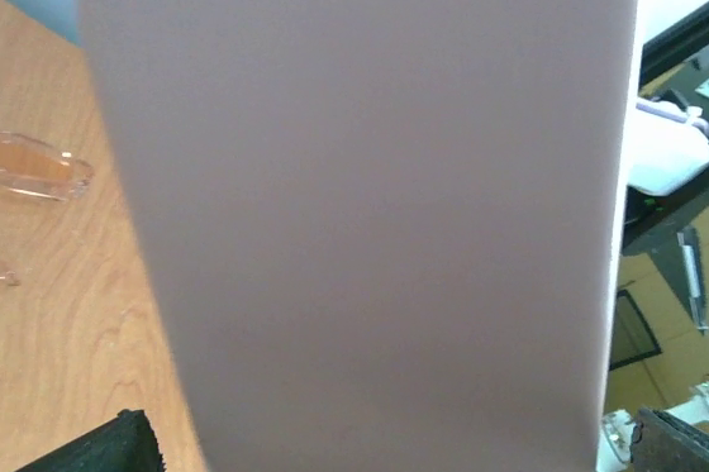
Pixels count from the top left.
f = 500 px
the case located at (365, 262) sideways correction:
0.4 cm to the left
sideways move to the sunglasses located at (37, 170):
28.0 cm to the left
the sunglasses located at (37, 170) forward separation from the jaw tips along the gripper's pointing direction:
30.7 cm
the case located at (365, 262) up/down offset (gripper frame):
4.1 cm up
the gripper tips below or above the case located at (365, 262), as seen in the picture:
below
